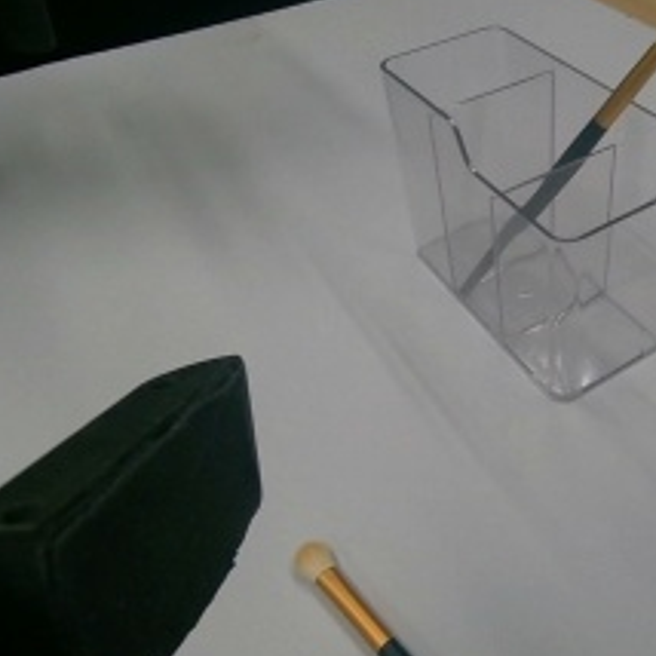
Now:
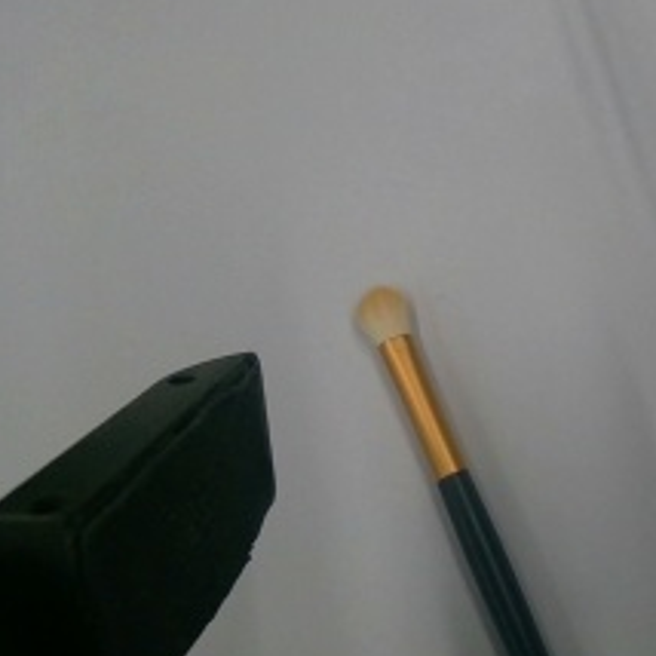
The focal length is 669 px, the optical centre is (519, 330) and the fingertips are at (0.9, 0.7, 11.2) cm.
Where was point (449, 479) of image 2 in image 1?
[385, 647]
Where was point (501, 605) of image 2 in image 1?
out of view
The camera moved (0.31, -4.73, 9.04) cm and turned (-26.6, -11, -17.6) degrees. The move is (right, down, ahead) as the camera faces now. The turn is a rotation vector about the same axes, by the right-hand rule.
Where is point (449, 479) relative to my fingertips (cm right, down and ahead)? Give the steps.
In image 1: (385, 647)
Lens distortion: small
Corrected for the turn = (385, 647) rotated by (26.6, 11, 17.6) degrees = (487, 286)
Disparity in y = 286 − 479 = -193 px
Pixels from centre = 286 − 330 = -44 px
Depth = (focal length × move down − pixels from centre × move ahead) / disparity = (669 × (-4.73) − (-44) × 9.04) / (-193) = (-3164.37 − (-397.76)) / (-193) = -2766.61 / (-193) = 14.3 cm
Right of the camera = (x − centre x) × depth / focal length = (449 − 519) × 14.3 / 669 = -1.5 cm
Down from the camera = (y − centre y) × depth / focal length = (479 − 330) × 14.3 / 669 = 3.2 cm
Offset = (right, down, depth) − fingertips = (-1.5, 3.2, 14.3) − (0.9, 0.7, 11.2) = (-2.4, 2.5, 3.1) cm
If I closed now, would that point be between the fingertips? no
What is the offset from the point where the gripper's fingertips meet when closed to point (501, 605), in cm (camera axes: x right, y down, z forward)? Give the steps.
In image 1: out of view, so can't triangulate
Depth ≈ 13.8 cm
Right of the camera = (x − centre x) × depth / focal length = (501 − 519) × 13.8 / 669 = -0.4 cm
Down from the camera = (y − centre y) × depth / focal length = (605 − 330) × 13.8 / 669 = 5.7 cm
Offset = (right, down, depth) − fingertips = (-0.4, 5.7, 13.8) − (0.9, 0.7, 11.2) = (-1.3, 5.0, 2.6) cm
If I closed now, would that point be between the fingertips? no
